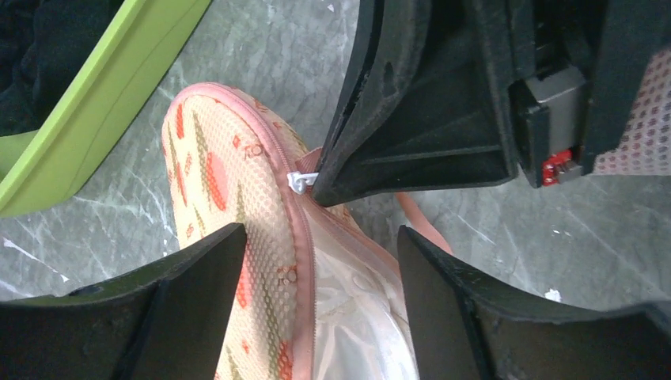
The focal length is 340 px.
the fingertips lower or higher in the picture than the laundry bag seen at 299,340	higher
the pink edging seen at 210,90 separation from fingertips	0.094 m
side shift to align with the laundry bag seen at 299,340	0.006 m to the left
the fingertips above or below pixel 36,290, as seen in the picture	above
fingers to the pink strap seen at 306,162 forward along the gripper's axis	0.029 m
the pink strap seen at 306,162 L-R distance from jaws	0.007 m to the left
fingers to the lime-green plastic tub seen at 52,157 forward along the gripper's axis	0.101 m
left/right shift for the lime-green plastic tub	0.212 m to the left
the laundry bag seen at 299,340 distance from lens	0.126 m
